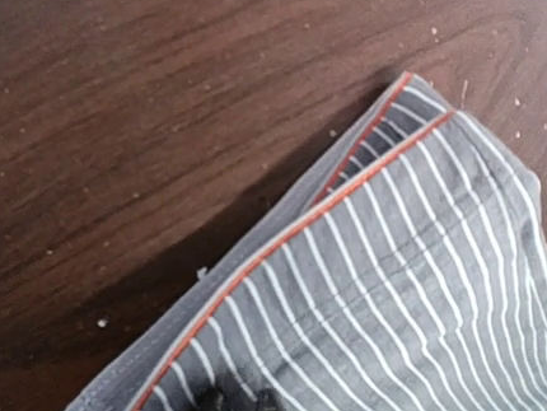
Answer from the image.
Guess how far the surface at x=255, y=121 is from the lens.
Around 11.5 centimetres
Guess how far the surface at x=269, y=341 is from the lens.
Around 10.9 centimetres
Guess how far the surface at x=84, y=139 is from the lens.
Around 9.6 centimetres
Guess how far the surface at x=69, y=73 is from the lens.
Around 9.5 centimetres
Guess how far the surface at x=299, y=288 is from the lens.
Around 11.5 centimetres
